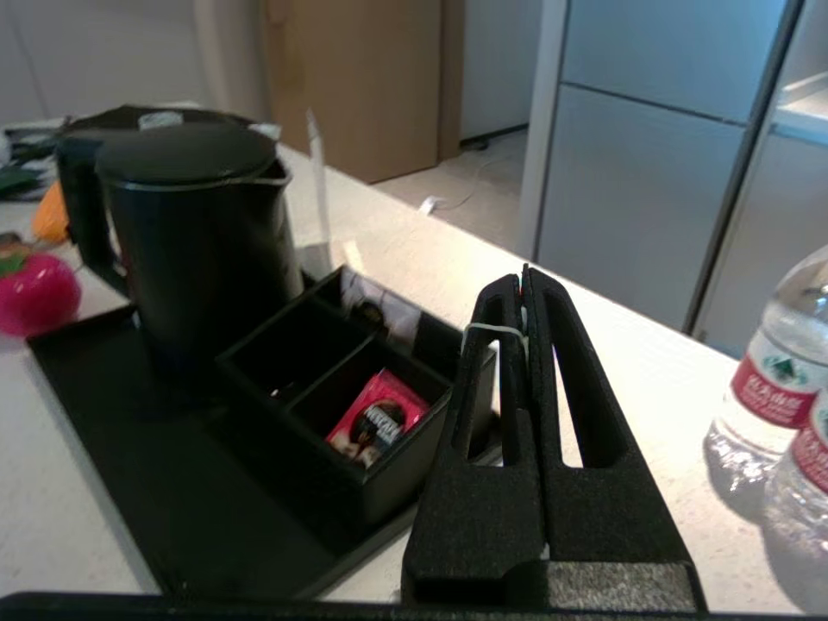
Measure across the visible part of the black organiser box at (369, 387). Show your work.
Actual span ≈ 16.7 cm
Edges: (265, 467), (450, 326)
Apparent span = √((450 - 265)² + (467 - 326)²) = 233 px
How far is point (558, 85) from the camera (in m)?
1.680
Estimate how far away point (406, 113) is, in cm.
289.1
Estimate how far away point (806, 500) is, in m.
0.338
